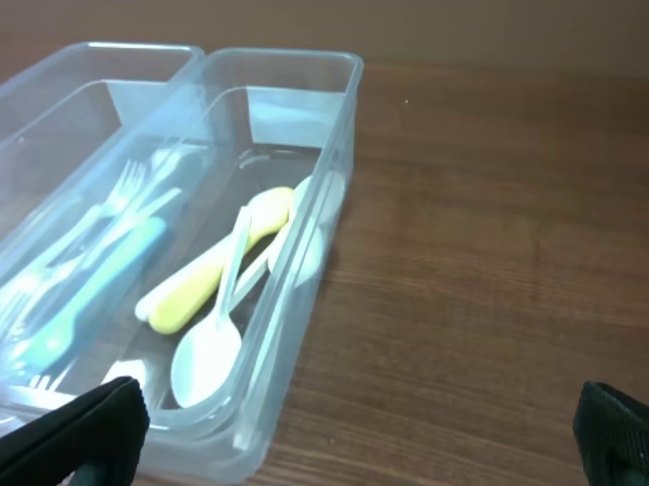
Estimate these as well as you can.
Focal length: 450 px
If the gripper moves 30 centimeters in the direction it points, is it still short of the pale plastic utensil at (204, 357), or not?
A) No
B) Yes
A
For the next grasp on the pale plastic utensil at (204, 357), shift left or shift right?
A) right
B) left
B
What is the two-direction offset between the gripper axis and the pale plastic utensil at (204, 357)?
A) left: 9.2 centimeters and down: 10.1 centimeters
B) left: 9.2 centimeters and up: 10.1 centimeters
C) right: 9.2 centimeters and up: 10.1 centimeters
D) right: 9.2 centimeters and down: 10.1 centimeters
A
